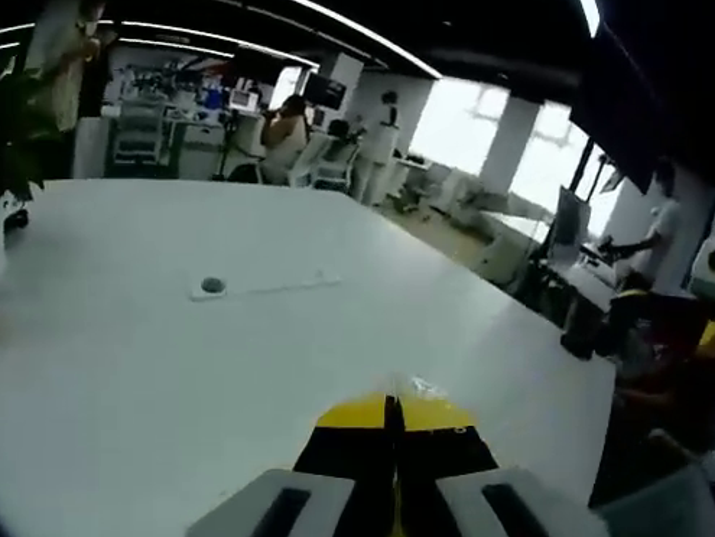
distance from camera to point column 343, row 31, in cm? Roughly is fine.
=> Looks like 441 cm.
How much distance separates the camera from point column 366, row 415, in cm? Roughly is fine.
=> It's about 9 cm away.
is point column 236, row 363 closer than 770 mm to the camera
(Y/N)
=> Y.
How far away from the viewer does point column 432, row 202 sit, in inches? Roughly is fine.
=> Approximately 191 in.
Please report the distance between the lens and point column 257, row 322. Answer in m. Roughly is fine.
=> Close to 0.42 m.
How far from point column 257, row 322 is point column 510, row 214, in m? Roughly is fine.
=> My estimate is 4.76 m.
